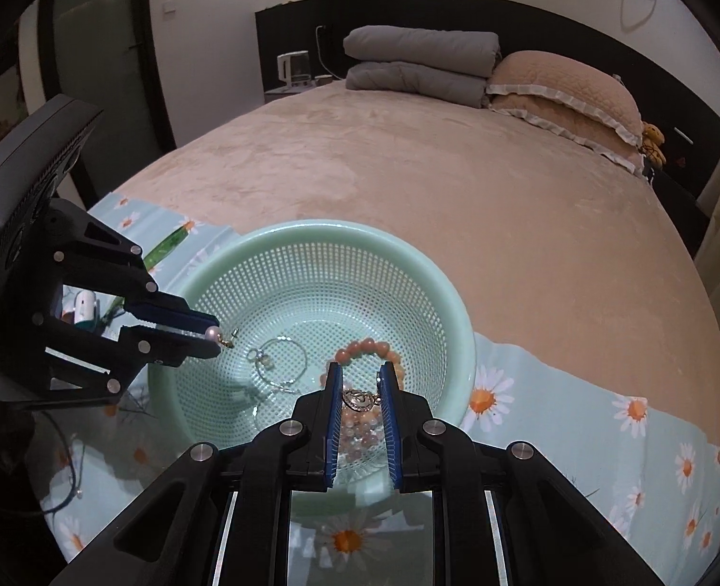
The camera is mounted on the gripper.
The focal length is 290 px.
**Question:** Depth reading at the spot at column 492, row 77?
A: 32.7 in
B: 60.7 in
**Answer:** A

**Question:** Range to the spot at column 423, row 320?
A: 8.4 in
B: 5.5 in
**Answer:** A

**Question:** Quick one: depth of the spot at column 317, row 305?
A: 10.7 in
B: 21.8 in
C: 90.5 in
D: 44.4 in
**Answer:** A

